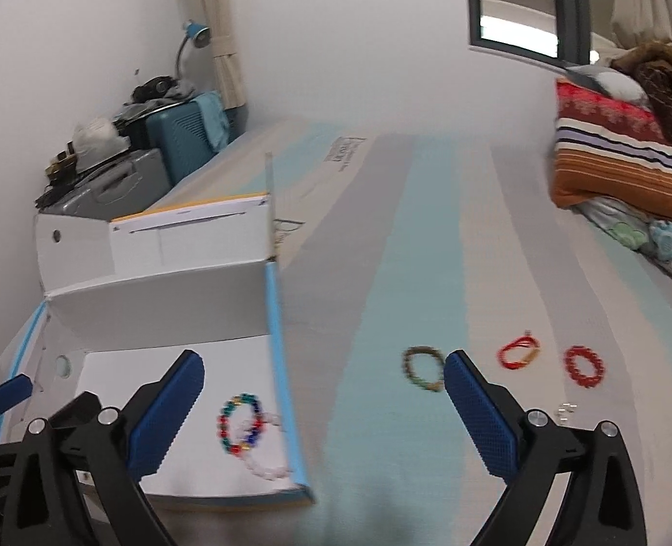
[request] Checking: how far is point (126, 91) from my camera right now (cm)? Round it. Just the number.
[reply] 81
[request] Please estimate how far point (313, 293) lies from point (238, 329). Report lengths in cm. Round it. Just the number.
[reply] 13
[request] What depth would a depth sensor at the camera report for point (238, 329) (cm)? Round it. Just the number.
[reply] 36
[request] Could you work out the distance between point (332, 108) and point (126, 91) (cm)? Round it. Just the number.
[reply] 88
